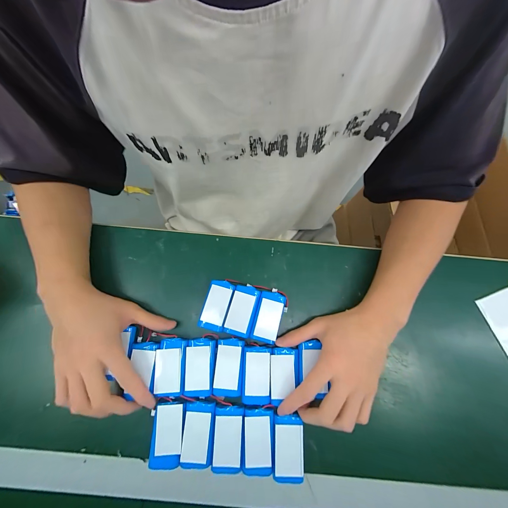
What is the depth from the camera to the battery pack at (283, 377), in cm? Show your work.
Opposite edges: (278, 347), (278, 406)
Real span across the line of sight ≈ 7.6 cm
Apparent span = 406 − 347 = 59 px
Focal length ≈ 220 px
Distance = focal length × real span ÷ apparent span = 220 × 7.6 ÷ 59 = 28.3 cm
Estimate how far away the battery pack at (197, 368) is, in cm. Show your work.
Opposite edges: (201, 338), (196, 398)
Real span across the line of sight ≈ 7.8 cm
Apparent span = √((201 − 196)² + (398 − 338)²) = 60 px
Distance = focal length × real span ÷ apparent span = 220 × 7.8 ÷ 60 = 28.6 cm
